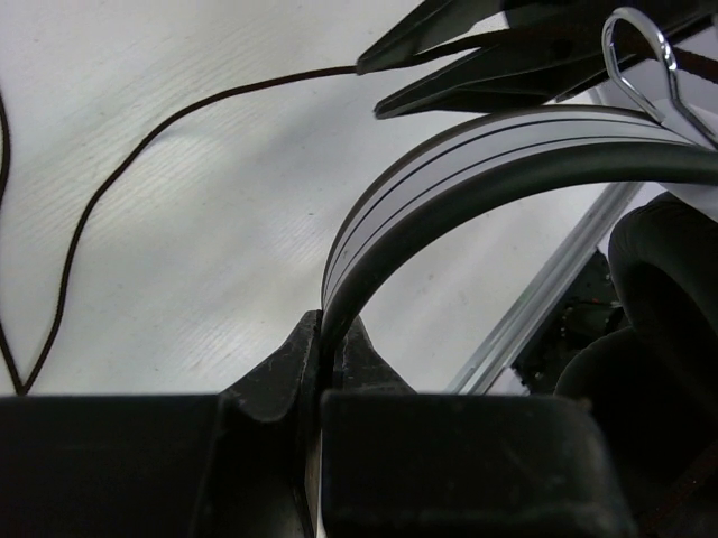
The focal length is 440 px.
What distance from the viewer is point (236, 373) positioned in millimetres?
359

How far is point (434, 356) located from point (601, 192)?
33.2 cm

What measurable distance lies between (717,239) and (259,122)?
0.315m

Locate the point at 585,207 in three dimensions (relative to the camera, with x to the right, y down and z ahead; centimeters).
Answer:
(30.0, -8.4, 55.9)

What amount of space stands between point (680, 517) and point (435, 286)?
0.314 m

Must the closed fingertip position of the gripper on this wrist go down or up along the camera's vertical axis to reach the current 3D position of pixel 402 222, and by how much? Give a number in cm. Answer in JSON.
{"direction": "up", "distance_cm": 2.8}

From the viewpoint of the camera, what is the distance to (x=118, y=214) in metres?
0.309

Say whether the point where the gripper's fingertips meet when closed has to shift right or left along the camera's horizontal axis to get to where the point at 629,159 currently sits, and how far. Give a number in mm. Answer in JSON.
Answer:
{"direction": "right", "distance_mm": 60}

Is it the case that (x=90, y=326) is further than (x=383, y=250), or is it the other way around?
(x=90, y=326)

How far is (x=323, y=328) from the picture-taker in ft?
0.368

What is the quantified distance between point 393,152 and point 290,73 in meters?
0.117

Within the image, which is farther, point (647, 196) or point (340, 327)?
point (647, 196)

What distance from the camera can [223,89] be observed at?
33.7 cm

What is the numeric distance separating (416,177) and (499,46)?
9.2 cm

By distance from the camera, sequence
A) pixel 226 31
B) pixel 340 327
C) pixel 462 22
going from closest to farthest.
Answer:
1. pixel 340 327
2. pixel 462 22
3. pixel 226 31

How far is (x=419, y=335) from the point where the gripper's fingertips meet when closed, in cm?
30.9

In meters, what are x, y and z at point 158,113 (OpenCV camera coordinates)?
(-0.139, -0.116, 0.317)

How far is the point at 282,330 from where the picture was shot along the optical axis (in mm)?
375

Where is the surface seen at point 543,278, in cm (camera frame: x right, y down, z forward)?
(23.2, 0.6, 52.7)

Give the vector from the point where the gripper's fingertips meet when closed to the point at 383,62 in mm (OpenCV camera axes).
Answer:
(20, -110, 45)

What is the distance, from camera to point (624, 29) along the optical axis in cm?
13.7

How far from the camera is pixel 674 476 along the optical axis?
151 mm

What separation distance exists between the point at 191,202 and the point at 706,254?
31.0 centimetres

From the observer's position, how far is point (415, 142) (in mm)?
425

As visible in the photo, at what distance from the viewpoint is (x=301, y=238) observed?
37.7 centimetres

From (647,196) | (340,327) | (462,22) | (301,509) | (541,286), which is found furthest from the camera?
(647,196)

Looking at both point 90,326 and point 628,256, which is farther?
point 90,326
